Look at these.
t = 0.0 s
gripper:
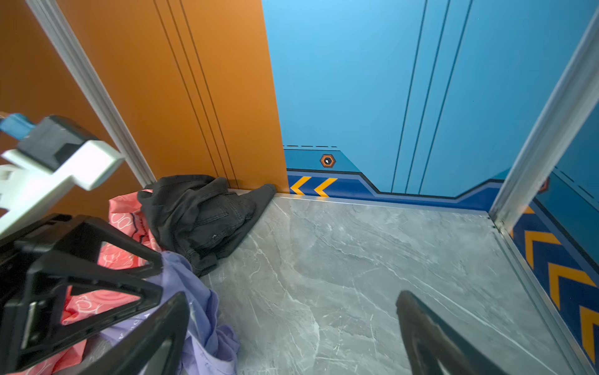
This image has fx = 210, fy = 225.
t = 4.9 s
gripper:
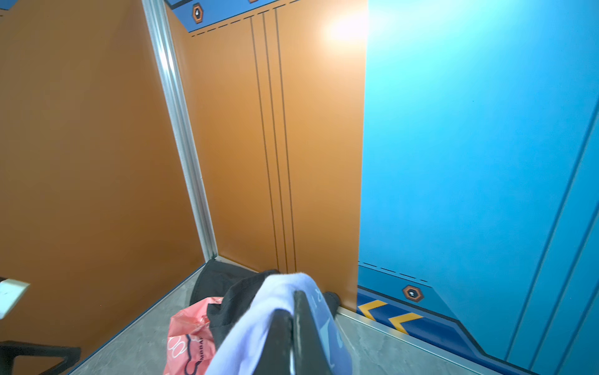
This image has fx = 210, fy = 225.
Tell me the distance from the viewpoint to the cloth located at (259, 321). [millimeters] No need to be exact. 94 mm.
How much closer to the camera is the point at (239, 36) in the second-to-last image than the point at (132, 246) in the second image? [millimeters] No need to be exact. 157 mm.
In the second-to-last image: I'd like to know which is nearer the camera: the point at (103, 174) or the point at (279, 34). The point at (103, 174).
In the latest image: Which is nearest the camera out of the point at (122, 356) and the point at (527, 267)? The point at (527, 267).
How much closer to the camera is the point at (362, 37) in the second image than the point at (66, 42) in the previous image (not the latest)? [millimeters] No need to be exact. 195 mm.
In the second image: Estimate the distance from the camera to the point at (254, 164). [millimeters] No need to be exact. 656 mm.
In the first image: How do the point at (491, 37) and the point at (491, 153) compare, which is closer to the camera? The point at (491, 37).
